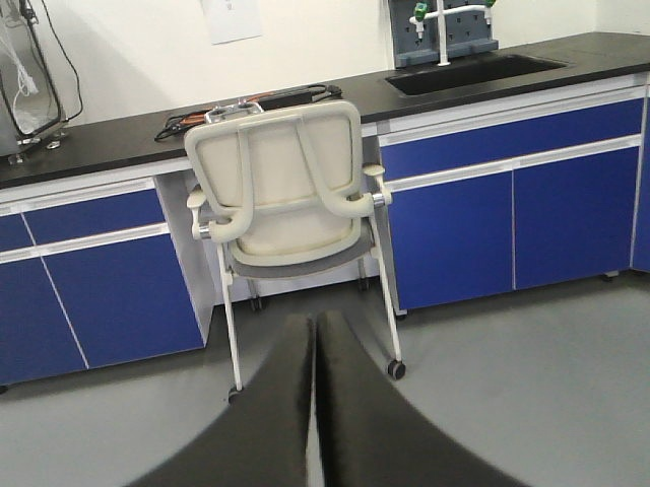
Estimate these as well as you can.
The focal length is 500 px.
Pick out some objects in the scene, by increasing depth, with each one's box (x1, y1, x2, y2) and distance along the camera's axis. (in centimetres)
- white folding chair: [185, 100, 405, 395]; 127.5 cm
- blue cabinet: [25, 189, 165, 245]; 145.4 cm
- blue cabinet: [382, 98, 643, 180]; 147.4 cm
- blue cabinet: [45, 234, 203, 367]; 157.0 cm
- blue cabinet: [389, 172, 513, 309]; 158.4 cm
- blue cabinet: [514, 148, 639, 289]; 159.2 cm
- blue cabinet: [0, 258, 85, 385]; 159.2 cm
- black tool with cables: [154, 84, 342, 141]; 165.5 cm
- black sink: [386, 55, 566, 95]; 182.7 cm
- white lab faucet: [409, 0, 492, 66]; 185.5 cm
- dark gray pegboard: [389, 0, 499, 68]; 197.0 cm

